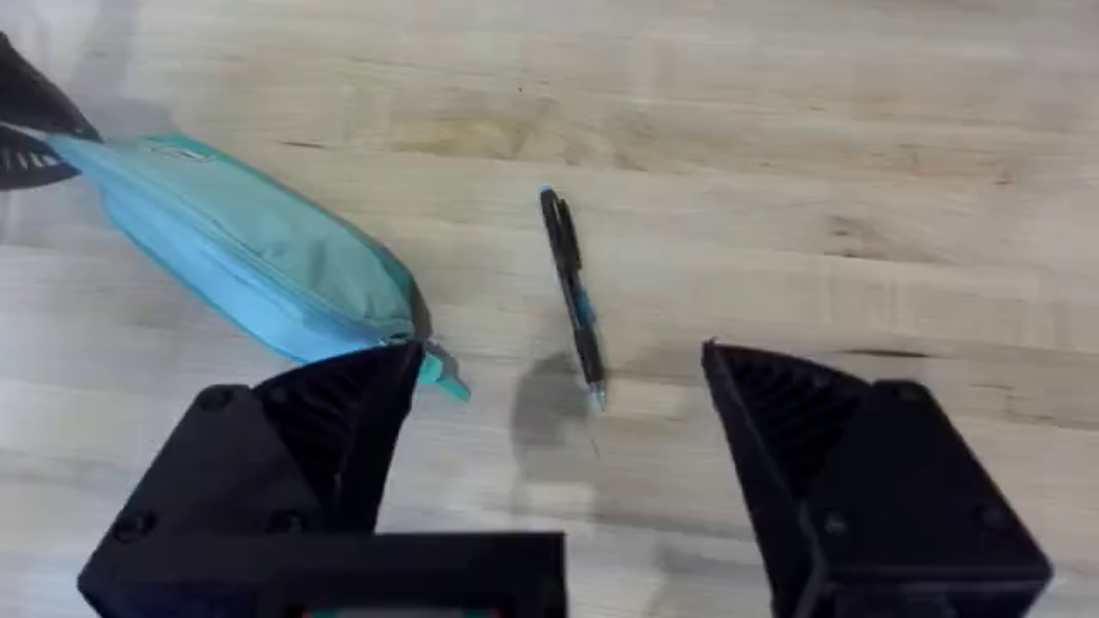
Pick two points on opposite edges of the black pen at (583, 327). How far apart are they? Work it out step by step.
Physical size ≈ 14.3 cm
Opposite edges: (551, 191), (602, 406)
Size in pixels = √((602 − 551)² + (406 − 191)²) = 221 px
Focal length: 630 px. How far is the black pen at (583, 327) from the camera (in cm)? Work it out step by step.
Depth = focal length × physical size ÷ size in pixels = 630 × 14.3 ÷ 221 = 40.8 cm
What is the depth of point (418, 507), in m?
0.396
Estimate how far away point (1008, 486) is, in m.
0.372
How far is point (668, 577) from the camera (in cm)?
38.0
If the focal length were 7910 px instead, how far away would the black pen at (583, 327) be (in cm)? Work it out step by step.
Depth = focal length × physical size ÷ size in pixels = 7910 × 14.3 ÷ 221 = 511.8 cm
